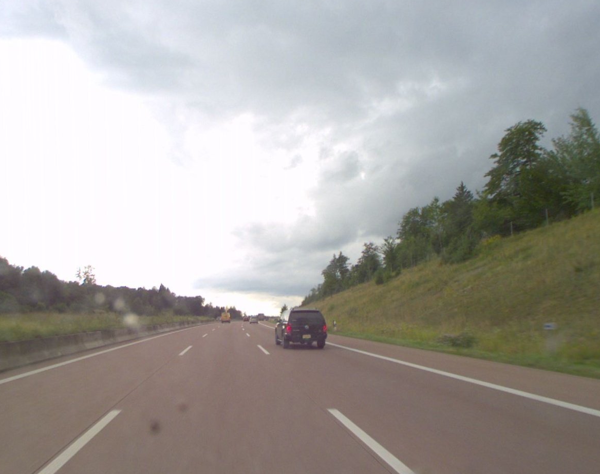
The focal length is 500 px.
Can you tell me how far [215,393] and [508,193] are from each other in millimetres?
66923

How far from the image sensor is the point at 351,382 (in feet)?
36.0

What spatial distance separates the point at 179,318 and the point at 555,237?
4661cm

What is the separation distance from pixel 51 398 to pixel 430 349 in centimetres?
1635

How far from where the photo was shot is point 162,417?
271 inches

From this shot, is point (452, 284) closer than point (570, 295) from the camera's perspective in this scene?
No

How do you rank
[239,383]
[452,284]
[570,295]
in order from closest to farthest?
[239,383]
[570,295]
[452,284]

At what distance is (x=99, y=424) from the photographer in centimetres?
633

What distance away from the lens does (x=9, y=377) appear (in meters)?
11.3

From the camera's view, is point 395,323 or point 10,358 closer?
point 10,358

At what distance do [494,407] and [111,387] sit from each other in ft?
23.8

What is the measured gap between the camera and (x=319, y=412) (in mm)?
7514

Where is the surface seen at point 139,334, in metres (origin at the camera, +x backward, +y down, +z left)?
(-34.79, 7.04, 11.95)

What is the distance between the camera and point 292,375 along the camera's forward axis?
40.7 feet

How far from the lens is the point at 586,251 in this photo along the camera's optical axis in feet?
105

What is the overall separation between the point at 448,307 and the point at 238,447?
111ft

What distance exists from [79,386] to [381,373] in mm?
7388

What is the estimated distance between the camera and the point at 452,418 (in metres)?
7.36

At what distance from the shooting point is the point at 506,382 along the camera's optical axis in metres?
11.3

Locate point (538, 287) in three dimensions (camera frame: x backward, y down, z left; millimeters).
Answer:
(-30002, 2966, -12611)

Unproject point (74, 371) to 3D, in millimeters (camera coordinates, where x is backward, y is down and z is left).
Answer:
(-12950, 3718, 6447)

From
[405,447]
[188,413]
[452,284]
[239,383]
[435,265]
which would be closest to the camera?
[405,447]

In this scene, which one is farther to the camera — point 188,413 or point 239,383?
point 239,383
